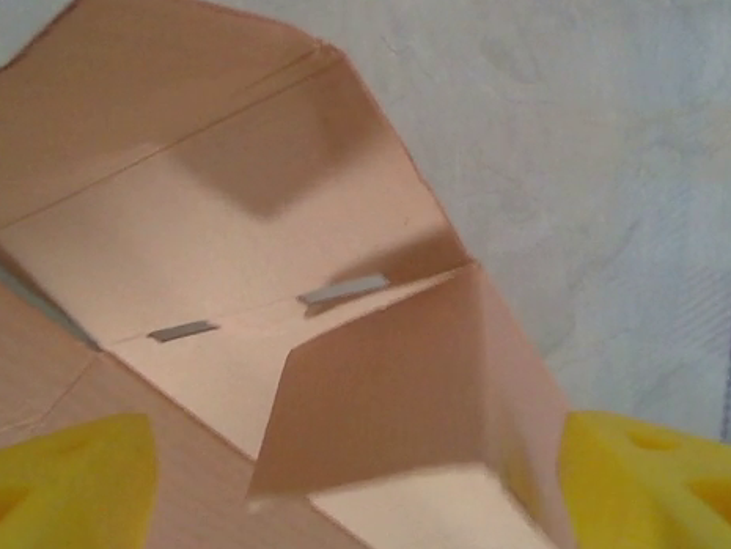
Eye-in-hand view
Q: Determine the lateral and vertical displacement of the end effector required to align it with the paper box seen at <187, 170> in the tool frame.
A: left: 30 millimetres / up: 31 millimetres
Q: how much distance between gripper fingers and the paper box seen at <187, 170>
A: roughly 54 millimetres
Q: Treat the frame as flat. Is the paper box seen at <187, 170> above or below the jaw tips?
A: above
